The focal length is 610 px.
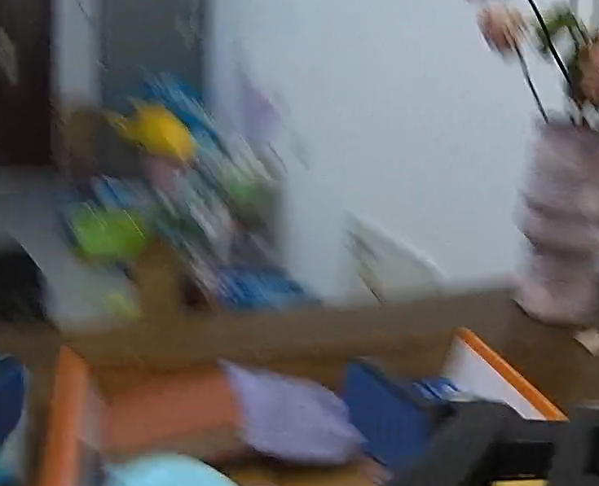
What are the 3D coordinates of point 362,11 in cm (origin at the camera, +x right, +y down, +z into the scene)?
(18.8, -62.7, 158.6)

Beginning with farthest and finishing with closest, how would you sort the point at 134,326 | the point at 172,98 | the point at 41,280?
1. the point at 172,98
2. the point at 41,280
3. the point at 134,326

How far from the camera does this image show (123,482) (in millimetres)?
352

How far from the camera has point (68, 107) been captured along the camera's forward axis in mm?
4189

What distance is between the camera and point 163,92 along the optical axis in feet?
8.794

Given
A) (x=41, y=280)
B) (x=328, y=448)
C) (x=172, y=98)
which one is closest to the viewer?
(x=328, y=448)

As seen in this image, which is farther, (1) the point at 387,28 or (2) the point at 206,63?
(2) the point at 206,63

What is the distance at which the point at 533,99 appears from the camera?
1.042m

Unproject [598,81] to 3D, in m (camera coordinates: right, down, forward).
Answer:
(0.287, -0.145, 0.511)

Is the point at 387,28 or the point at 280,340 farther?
the point at 387,28

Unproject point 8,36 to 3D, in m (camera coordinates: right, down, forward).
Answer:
(-2.167, -1.583, 4.049)

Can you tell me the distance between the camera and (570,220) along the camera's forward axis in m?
0.681

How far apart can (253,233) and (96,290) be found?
0.813 metres

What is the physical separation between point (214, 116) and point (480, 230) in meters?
1.997

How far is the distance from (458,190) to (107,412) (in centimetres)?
101.6

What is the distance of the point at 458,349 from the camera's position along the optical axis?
20.59 inches

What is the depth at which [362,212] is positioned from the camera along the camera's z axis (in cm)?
169.8

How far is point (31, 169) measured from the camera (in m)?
4.418

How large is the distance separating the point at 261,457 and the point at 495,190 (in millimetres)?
882

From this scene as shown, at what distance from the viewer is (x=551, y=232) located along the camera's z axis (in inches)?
27.46

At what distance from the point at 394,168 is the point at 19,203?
309.8 centimetres

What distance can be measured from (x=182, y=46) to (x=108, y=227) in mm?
1000

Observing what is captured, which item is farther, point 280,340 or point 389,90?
point 389,90
